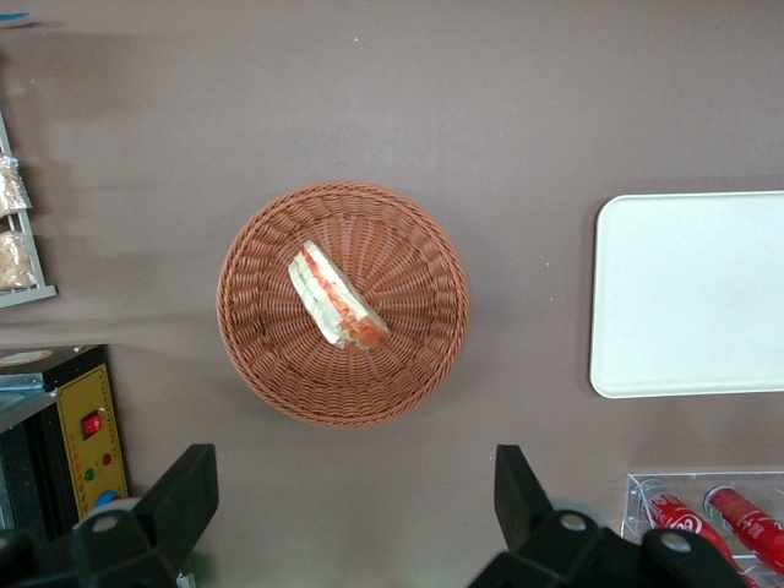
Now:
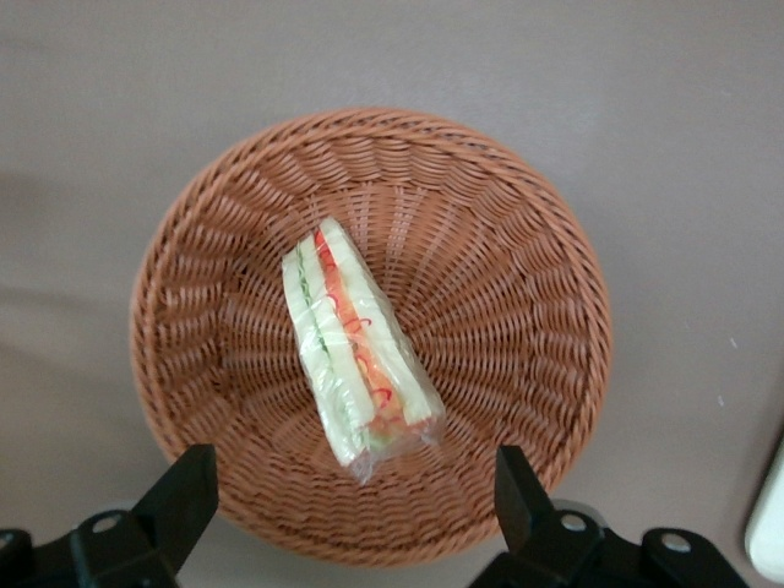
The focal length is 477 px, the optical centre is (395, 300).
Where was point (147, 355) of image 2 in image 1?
[228, 329]
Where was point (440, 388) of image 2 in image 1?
[386, 320]
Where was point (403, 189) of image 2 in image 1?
[343, 218]
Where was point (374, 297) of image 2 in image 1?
[337, 275]
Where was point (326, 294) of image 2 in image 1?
[312, 276]
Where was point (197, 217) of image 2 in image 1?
[242, 253]
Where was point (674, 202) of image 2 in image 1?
[490, 194]
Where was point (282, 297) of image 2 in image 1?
[291, 287]
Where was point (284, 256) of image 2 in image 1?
[288, 265]
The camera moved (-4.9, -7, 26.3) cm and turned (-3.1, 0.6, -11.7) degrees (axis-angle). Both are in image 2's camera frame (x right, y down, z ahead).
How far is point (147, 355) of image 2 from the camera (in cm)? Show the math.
Match in image 1: (228, 329)
Lens distortion: small
Corrected for the turn = (228, 329) rotated by (3.1, -0.6, 11.7) degrees = (223, 268)
Shift in y = 268 - 355 = -87 px
Pixels from centre = 268 - 300 = -32 px
Depth = (focal length * move down - pixels from centre * move ahead) / shift = (477 * (-7) - (-32) * 26.3) / (-87) = (-3339 - (-841.6)) / (-87) = -2497.4 / (-87) = 28.7 cm
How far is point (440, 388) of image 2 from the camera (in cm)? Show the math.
Match in image 1: (386, 320)
Lens distortion: small
Corrected for the turn = (386, 320) rotated by (3.1, -0.6, 11.7) degrees = (380, 292)
Shift in y = 292 - 388 = -96 px
Pixels from centre = 292 - 300 = -8 px
Depth = (focal length * move down - pixels from centre * move ahead) / shift = (477 * (-7) - (-8) * 26.3) / (-96) = (-3339 - (-210.4)) / (-96) = -3128.6 / (-96) = 32.6 cm
